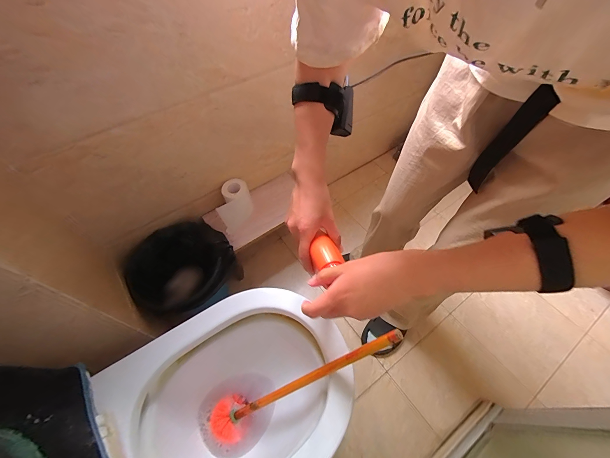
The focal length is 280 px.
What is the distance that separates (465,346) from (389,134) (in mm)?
908

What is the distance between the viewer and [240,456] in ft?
1.897

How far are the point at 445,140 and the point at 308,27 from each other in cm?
29.3

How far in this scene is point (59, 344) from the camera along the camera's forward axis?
541mm

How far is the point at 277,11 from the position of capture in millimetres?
635

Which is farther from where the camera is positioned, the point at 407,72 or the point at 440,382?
the point at 407,72

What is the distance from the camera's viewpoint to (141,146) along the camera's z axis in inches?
25.73

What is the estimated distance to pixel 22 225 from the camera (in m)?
0.597

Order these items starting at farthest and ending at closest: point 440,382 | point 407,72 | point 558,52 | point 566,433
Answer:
1. point 407,72
2. point 440,382
3. point 566,433
4. point 558,52

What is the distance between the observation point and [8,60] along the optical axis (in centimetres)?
44.9

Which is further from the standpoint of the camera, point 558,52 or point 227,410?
point 227,410

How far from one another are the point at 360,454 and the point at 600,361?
0.791 m

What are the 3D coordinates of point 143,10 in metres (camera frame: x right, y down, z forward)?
(-0.286, -0.386, 0.491)

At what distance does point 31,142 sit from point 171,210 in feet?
1.153

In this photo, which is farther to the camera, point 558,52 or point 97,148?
point 97,148

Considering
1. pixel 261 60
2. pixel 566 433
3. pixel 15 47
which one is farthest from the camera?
pixel 261 60

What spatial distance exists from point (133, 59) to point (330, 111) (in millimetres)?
442

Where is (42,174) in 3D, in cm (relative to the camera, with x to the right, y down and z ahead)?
(-55.3, -11.4, 58.5)

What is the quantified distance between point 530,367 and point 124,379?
3.633 ft

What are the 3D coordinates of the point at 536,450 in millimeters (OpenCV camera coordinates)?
(457, 437, 548)

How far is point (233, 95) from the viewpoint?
71.1 cm

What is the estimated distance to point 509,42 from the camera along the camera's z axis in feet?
0.701

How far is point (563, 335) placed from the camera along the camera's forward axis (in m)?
0.910
